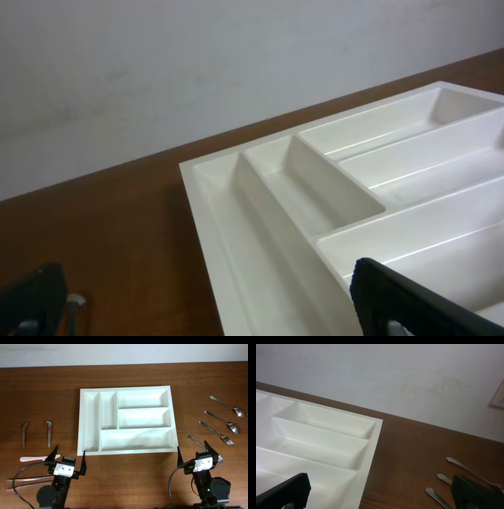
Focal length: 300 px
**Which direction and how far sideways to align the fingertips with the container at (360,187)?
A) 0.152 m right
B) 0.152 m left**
A

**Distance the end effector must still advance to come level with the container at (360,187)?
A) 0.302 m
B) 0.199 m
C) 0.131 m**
B

